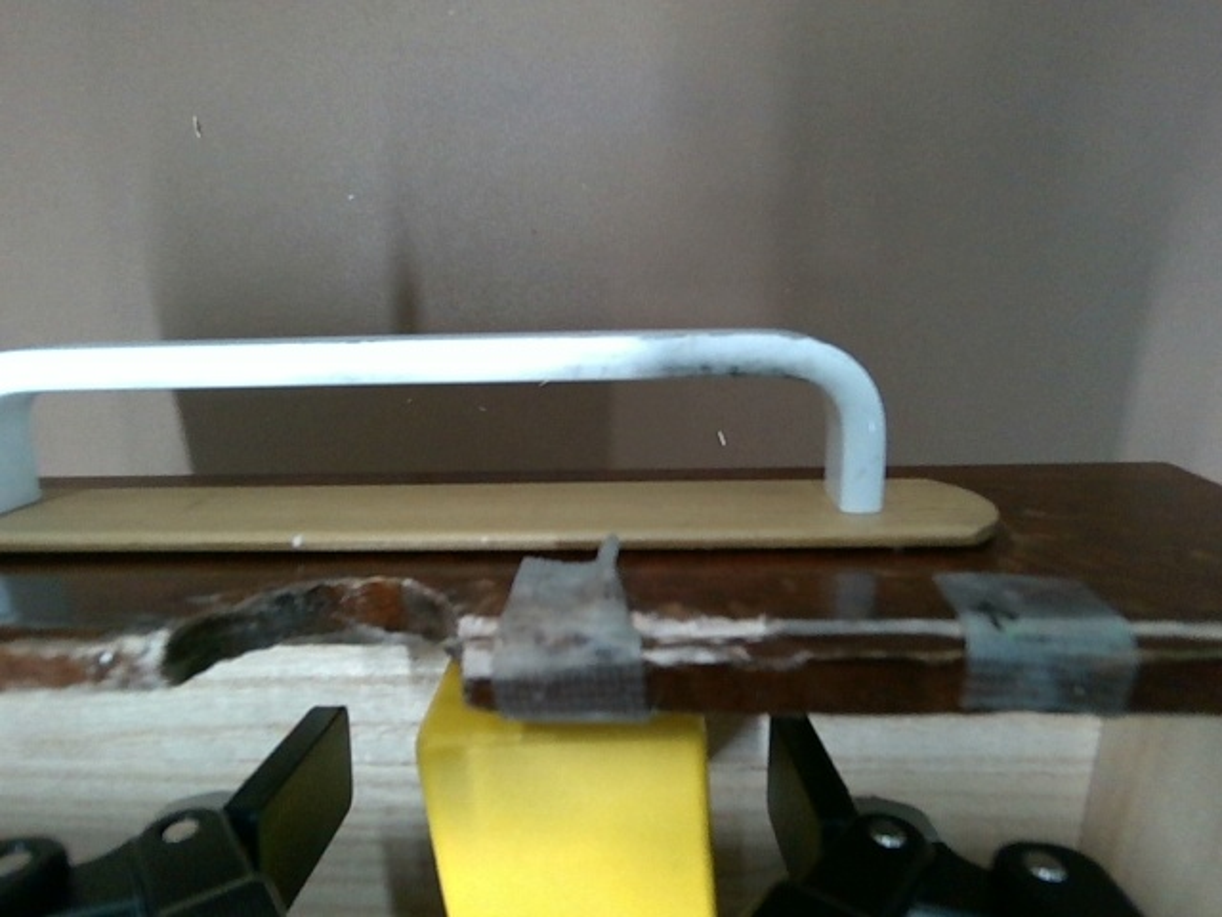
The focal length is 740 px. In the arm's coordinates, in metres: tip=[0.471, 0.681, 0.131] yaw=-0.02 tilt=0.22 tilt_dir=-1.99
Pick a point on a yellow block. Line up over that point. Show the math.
Yellow block: pixel (568, 824)
Spot straight below the gripper: (567, 730)
Gap right in the image ≈ 0.004 m
Gap up in the image ≈ 0.005 m (measured in the arm's xy plane; from this camera angle, the point appears below the landing spot)
Image right, in the arm's axes = (cos(yaw), sin(yaw)) = (cos(-0.02), sin(-0.02)) = (1.000, -0.020)
Image up, in the arm's axes = (-sin(yaw), cos(yaw)) = (0.020, 1.000)
Move = gap right × image right + gap up × image up = 0.004 × (1.000, -0.020) + 0.005 × (0.020, 1.000) = (0.004, 0.005) m
Goal = tip + move = (0.471, 0.681) + (0.004, 0.005) = (0.475, 0.686) m
Length of the move = √(0.004² + 0.005²) = 0.006 m
Lined up already (within 0.02 m)? 0.006 < 0.02, so yes
